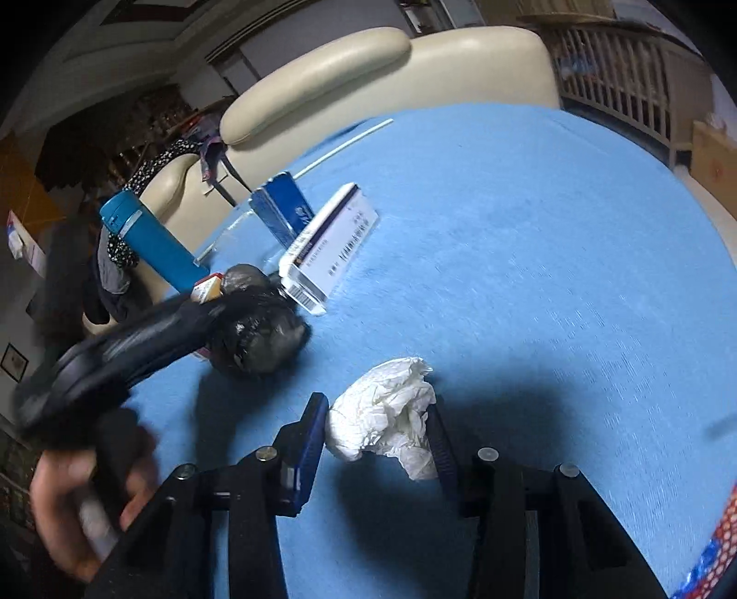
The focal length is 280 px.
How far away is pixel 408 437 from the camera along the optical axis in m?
0.108

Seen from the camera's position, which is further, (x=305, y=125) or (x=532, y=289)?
(x=305, y=125)

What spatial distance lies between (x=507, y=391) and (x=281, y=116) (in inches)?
28.78

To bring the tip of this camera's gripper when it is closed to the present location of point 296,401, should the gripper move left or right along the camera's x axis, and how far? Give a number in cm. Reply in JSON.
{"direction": "left", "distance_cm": 5.3}

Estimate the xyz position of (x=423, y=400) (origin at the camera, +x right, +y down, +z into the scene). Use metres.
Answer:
(0.020, 0.029, 0.105)

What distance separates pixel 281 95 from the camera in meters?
0.468

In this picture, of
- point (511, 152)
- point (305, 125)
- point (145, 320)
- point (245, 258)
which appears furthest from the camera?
point (305, 125)

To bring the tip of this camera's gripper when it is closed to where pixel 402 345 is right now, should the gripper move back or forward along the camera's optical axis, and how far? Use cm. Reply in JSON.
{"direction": "forward", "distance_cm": 4.4}

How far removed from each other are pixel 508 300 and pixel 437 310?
0.046 meters

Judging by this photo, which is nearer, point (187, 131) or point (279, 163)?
point (279, 163)

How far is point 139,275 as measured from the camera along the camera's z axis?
2.817ft

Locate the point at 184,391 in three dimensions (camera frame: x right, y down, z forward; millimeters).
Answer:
(-212, 76, 262)

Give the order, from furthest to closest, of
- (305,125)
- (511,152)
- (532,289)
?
(305,125) > (511,152) > (532,289)

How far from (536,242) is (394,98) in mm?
586

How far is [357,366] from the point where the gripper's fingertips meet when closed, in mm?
52

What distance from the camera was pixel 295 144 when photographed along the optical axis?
1.964 ft

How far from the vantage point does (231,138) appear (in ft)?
1.803

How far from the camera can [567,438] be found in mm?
101

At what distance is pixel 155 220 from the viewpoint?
0.324m

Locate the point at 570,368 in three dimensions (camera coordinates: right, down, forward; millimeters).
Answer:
(101, 22, 118)

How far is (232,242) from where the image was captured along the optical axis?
17.99 inches

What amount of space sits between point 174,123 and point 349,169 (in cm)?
453.3

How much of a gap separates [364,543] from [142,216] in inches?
18.83

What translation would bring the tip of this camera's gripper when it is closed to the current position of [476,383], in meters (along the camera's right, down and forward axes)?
(0.053, -0.006, 0.010)

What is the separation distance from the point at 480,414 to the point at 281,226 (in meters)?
0.216

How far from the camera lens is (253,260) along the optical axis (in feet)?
1.162

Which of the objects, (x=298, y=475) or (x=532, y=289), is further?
(x=532, y=289)
